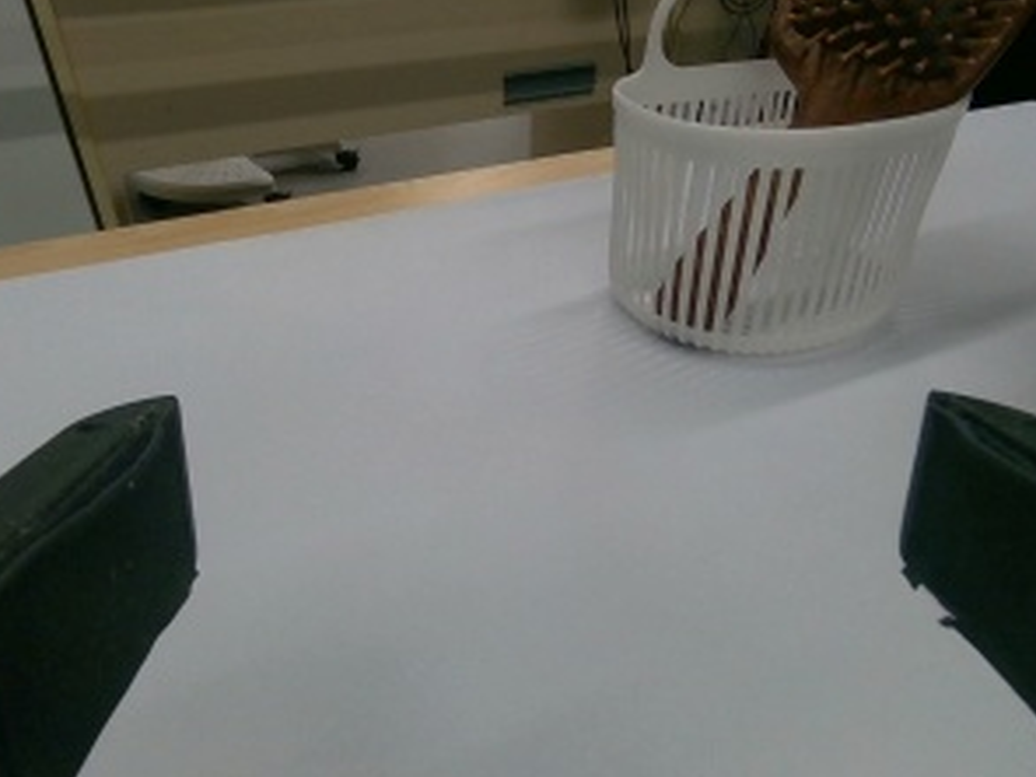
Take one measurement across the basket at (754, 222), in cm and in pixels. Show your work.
Actual size ≈ 13.2 cm
Opposite edges: (613, 107), (910, 255)
Apparent size = √((910 - 613)² + (255 - 107)²) = 332 px
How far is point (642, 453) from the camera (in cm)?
26.1
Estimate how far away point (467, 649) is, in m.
0.200
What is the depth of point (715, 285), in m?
0.291
